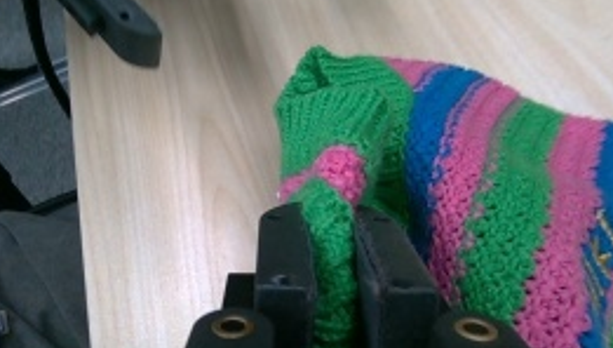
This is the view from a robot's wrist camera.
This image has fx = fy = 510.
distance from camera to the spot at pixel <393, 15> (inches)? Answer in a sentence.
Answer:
The estimated depth of the spot at pixel <393, 15> from the camera is 9.9 in.
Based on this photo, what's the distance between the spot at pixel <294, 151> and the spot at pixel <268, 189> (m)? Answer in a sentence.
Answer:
The spot at pixel <294, 151> and the spot at pixel <268, 189> sit about 0.072 m from each other.
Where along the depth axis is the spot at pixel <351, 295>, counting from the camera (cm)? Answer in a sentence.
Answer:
Measured from the camera, the spot at pixel <351, 295> is 8.7 cm away.
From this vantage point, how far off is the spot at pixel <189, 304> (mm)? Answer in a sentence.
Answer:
The range from the camera to the spot at pixel <189, 304> is 199 mm.
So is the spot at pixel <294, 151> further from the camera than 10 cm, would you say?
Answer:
Yes
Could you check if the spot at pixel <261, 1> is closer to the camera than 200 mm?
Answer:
No
